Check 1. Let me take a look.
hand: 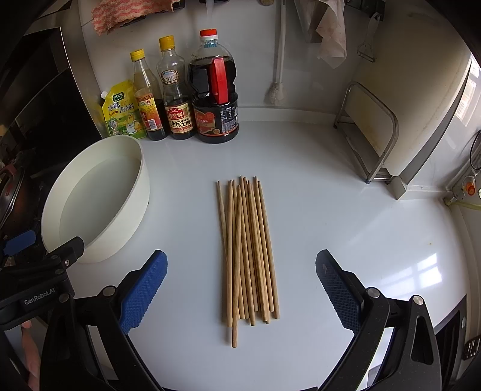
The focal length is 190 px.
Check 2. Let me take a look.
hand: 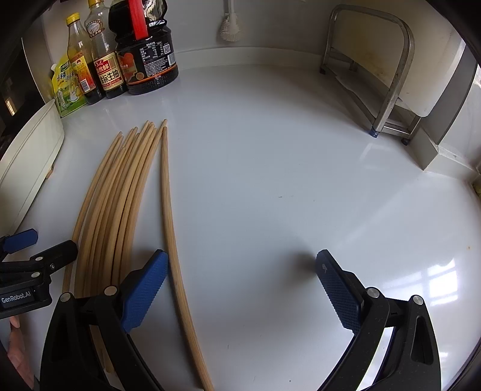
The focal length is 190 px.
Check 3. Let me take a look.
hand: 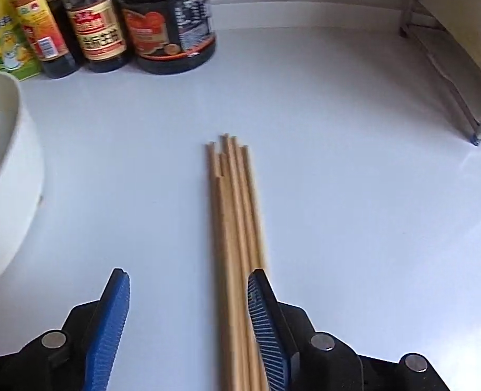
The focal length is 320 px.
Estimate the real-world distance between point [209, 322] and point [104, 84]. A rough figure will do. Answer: 12 inches
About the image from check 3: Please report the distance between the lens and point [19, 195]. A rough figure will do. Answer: 8 inches
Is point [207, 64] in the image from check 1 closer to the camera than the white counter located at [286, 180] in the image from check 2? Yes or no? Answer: No
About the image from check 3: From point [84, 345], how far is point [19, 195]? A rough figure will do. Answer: 8 inches
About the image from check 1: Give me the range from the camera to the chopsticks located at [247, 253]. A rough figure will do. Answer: 10 inches
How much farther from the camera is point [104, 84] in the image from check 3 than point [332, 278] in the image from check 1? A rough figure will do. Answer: 11 inches
